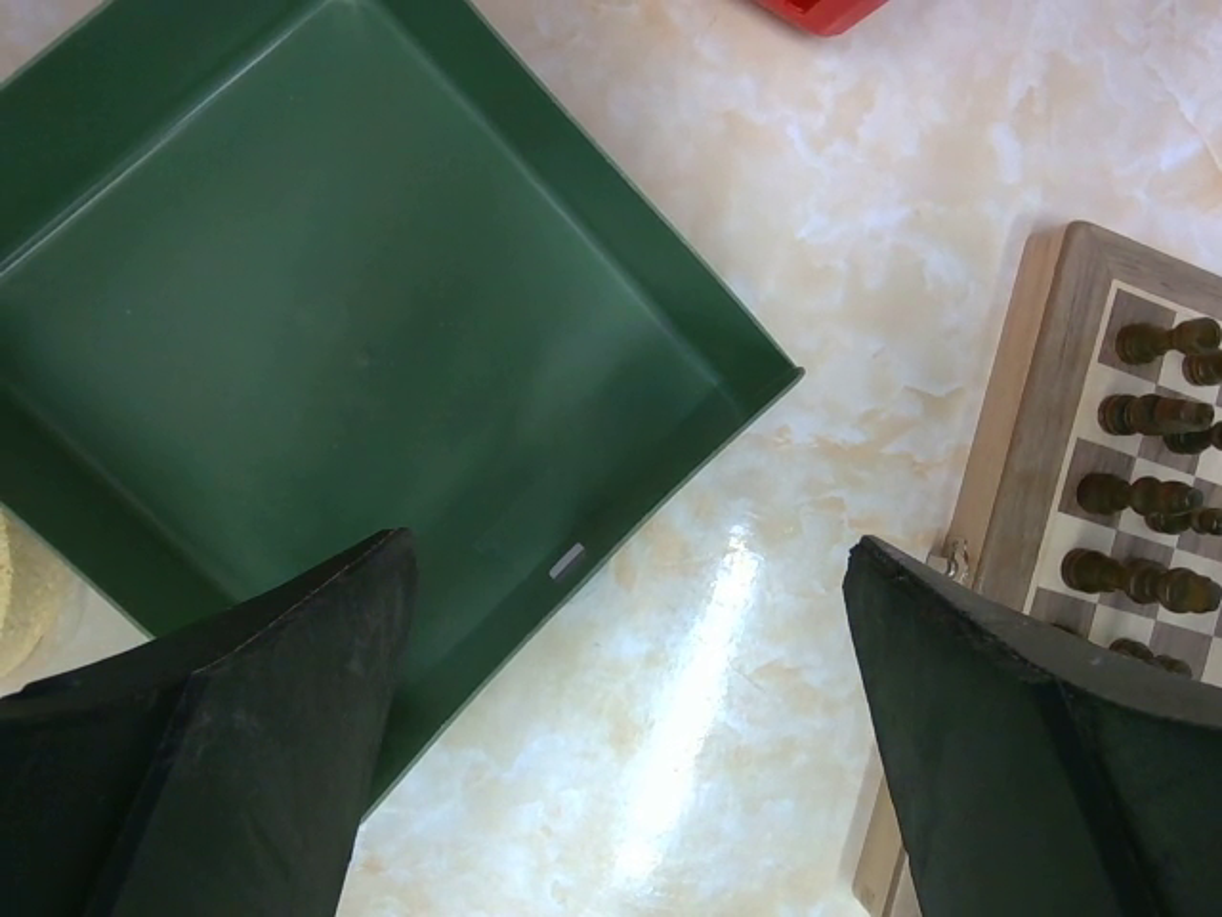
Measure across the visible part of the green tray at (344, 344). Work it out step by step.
Real size ≈ 18.2 cm
Opposite edges: (71, 562), (542, 88)
Size in the image = √((542 − 71)² + (562 − 88)²) = 668 px
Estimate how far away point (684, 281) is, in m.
0.241
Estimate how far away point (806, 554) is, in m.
0.297
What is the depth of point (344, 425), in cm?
25.7
